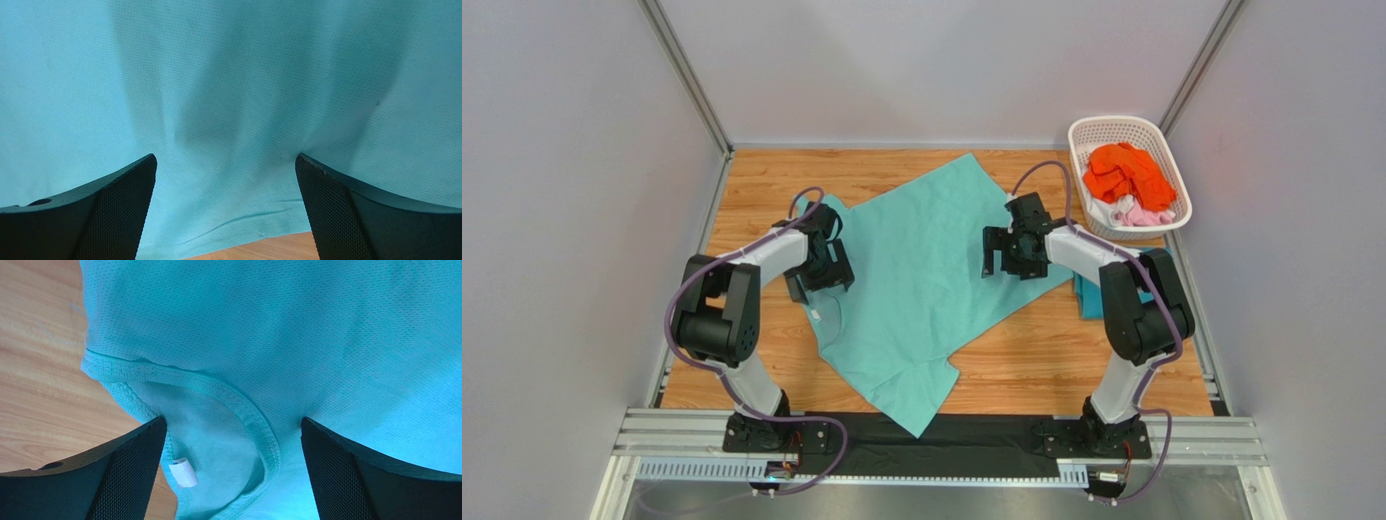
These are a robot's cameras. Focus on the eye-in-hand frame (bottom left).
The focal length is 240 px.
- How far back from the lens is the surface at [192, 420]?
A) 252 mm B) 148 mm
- B
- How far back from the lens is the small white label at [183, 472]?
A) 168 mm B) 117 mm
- A
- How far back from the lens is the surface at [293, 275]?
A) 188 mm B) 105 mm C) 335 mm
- B
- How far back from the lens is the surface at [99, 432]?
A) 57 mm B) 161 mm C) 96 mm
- B
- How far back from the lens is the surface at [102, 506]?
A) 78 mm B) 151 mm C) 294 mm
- A
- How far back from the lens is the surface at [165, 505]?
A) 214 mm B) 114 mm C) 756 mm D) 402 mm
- A
